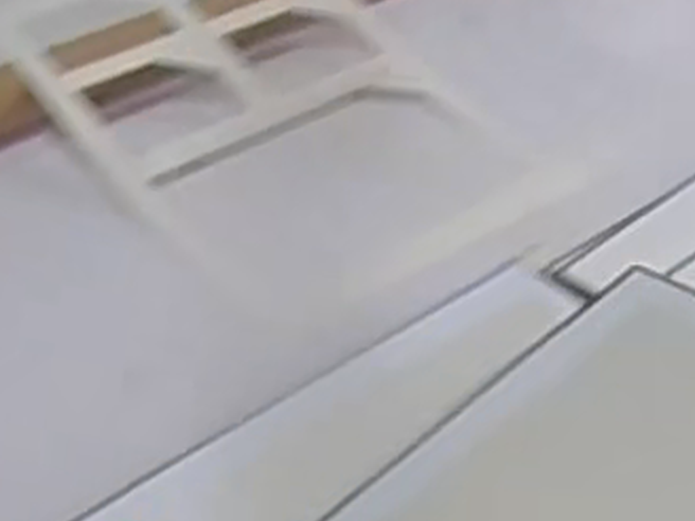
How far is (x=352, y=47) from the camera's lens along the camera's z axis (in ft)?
3.296

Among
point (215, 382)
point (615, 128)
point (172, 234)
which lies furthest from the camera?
point (615, 128)

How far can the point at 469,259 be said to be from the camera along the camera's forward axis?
84.6cm

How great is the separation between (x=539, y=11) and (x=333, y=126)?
24.1 centimetres

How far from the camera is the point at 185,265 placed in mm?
843

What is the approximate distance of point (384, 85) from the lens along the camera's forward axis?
0.982 meters

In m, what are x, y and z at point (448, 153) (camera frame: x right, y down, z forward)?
(0.067, -0.071, 0.922)

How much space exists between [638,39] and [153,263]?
0.438 m

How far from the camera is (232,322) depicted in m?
0.812

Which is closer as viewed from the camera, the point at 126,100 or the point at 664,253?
the point at 664,253

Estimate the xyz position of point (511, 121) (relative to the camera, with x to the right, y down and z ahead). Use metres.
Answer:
(0.114, -0.096, 0.958)

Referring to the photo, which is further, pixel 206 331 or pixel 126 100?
pixel 126 100

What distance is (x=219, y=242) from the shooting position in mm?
852

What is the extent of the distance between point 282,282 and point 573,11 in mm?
394

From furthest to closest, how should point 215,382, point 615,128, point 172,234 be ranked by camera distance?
point 615,128, point 172,234, point 215,382

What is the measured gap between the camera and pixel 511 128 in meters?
0.954

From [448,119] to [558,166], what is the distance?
86 mm

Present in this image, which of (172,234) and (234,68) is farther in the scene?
(234,68)

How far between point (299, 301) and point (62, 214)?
0.170 m

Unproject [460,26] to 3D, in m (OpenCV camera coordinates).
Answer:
(0.086, -0.178, 1.050)

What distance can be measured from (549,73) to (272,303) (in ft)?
1.039

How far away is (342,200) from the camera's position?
34.47 inches

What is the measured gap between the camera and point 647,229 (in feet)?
2.784
